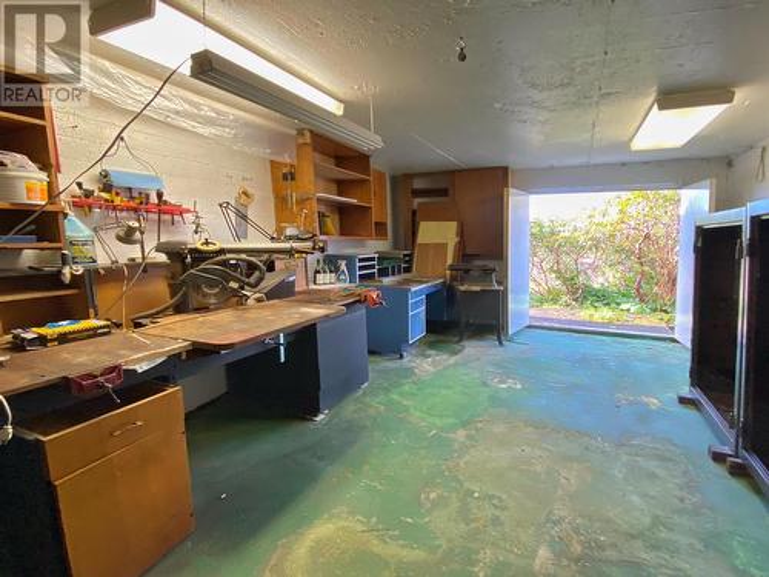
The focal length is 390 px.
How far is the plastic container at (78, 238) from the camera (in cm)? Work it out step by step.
Endpoints: (72, 213), (78, 264)
Physical span ≈ 25.0 cm
Span in pixels = √((78 - 72)² + (264 - 213)²) = 51 px
Distance from the camera = focal length × physical span / span in pixels = 390 × 25.0 / 51 = 191.2 cm
